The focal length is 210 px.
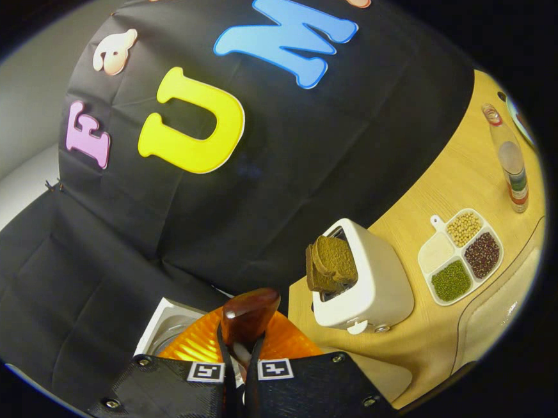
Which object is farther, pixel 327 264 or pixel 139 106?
pixel 139 106

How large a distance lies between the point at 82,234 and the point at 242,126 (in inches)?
31.81

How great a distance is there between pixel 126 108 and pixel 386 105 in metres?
0.768

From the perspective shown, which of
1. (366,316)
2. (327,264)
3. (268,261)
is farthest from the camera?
(268,261)

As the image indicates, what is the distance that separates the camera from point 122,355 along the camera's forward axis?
1.633 ft

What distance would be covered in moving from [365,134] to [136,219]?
31.50 inches

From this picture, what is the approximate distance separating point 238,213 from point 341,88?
501 millimetres

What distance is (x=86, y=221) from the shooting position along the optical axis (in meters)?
0.554

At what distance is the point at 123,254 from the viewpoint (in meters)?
0.603

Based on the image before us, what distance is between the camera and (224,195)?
0.593 meters

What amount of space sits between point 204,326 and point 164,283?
28.53 inches

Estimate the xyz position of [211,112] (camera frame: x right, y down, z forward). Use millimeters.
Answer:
(-165, -296, 469)

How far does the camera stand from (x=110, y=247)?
1.930ft

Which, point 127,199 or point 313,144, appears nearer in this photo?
point 313,144

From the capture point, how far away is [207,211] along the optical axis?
2.032ft

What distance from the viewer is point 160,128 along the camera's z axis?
0.488 m

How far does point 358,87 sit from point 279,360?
0.567 metres

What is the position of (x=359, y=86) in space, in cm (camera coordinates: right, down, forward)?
(22.1, -34.0, 39.4)

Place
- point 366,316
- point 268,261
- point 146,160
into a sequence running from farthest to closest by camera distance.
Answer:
point 268,261, point 146,160, point 366,316

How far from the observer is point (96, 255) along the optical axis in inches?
22.81

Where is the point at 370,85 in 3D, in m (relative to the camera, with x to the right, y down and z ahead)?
(0.251, -0.345, 0.387)

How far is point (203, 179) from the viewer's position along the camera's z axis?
569mm

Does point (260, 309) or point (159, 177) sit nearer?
point (260, 309)
